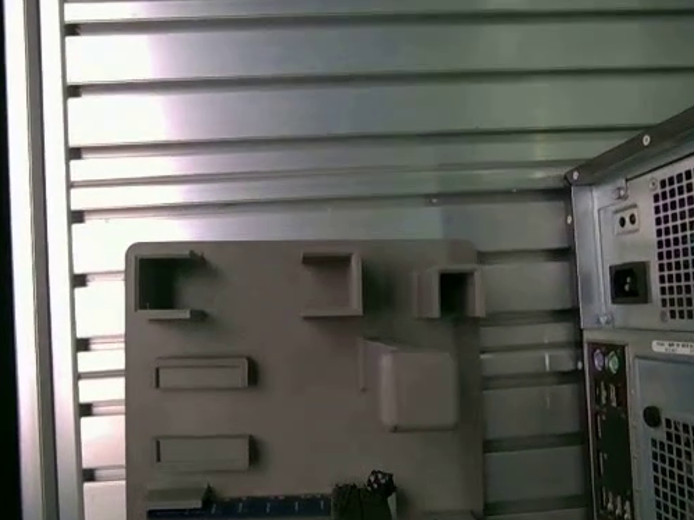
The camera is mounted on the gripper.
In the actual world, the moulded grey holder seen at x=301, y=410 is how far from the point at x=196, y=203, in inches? Close to 5.6 in.
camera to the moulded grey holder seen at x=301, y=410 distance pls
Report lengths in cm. That's 32.8 cm.
